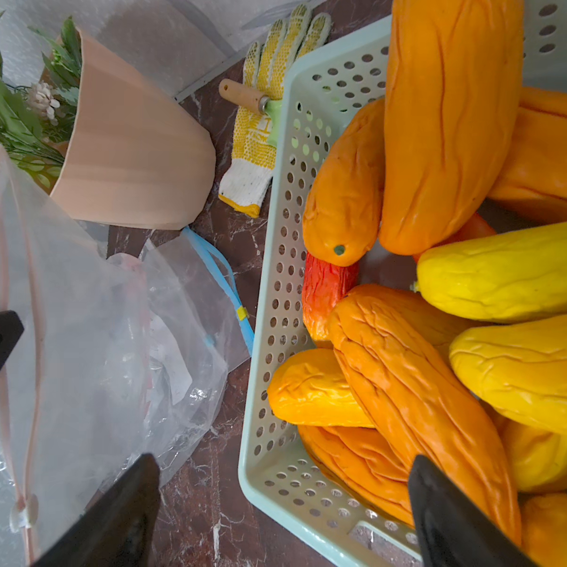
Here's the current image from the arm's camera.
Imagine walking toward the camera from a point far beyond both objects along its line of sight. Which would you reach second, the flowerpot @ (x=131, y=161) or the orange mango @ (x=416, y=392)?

the orange mango

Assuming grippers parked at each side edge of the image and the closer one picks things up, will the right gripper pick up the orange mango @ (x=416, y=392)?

yes

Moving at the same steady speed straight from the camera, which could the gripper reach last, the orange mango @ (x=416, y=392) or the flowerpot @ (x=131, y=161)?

the flowerpot

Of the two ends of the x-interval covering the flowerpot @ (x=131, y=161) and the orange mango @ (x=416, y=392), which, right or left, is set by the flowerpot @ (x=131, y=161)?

left

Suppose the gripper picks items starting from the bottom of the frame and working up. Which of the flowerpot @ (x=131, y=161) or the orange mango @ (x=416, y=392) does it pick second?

the flowerpot

